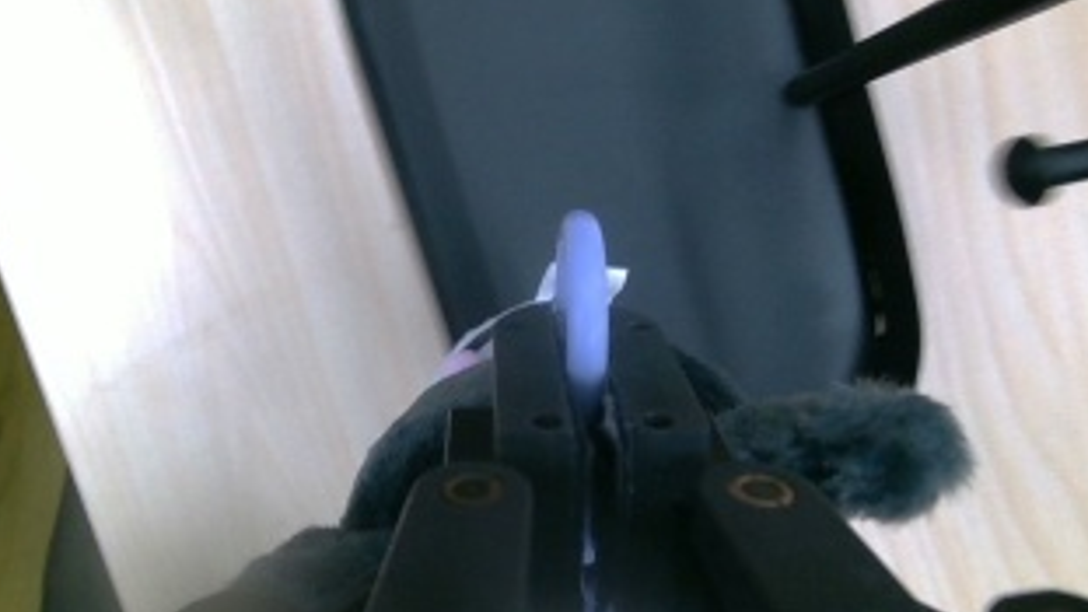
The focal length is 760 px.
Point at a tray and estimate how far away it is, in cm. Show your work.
Position in the image: (638, 113)
Edges: (405, 186), (779, 95)
Size in the image = sqrt((779 - 405)^2 + (186 - 95)^2) = 385 px
Actual size: about 13.8 cm
Depth = focal length * actual size / size in the image = 760 * 13.8 / 385 = 27.2 cm
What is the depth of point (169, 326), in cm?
29.0
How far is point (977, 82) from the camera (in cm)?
27.4
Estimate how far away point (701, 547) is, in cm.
7.2
